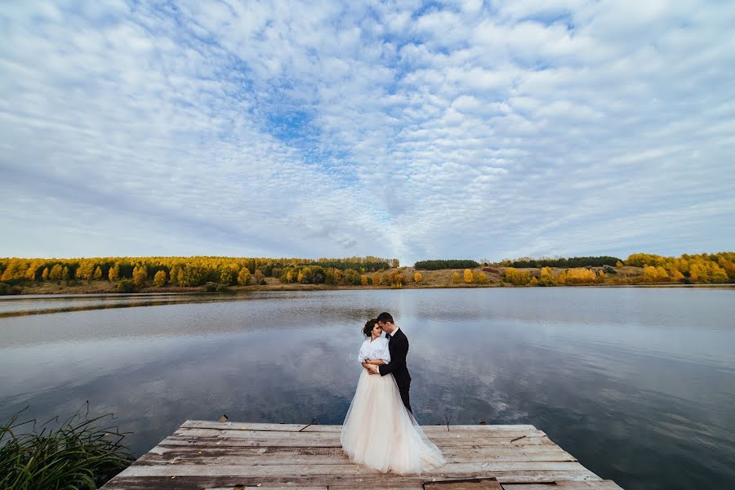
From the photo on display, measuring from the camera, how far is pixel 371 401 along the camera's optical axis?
6.21 meters

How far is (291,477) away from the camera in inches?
220

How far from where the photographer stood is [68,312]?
142ft

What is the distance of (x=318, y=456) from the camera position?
20.6ft

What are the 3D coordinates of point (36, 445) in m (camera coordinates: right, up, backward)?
(-7.11, -4.30, -6.77)

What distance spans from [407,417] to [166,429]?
8972mm

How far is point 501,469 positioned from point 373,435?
2466mm

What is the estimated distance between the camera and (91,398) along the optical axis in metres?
13.2

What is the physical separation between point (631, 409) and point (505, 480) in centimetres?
967

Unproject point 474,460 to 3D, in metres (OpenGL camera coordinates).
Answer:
(2.12, -4.24, -6.22)

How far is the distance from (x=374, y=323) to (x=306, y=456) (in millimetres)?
2955

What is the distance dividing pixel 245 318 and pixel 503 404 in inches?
1295

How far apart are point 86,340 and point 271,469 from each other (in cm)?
2791

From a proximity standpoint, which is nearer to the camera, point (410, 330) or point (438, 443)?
point (438, 443)

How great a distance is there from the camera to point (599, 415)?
36.6ft

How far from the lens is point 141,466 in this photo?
5.97m

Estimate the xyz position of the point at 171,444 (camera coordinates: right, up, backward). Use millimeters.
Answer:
(-4241, -4329, -6844)

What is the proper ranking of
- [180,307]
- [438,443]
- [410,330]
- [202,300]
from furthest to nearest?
[202,300]
[180,307]
[410,330]
[438,443]

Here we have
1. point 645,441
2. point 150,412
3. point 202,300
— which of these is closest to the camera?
point 645,441

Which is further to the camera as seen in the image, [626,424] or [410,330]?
[410,330]

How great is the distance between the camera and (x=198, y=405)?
485 inches

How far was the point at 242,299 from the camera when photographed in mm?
71625

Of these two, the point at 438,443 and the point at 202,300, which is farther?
the point at 202,300
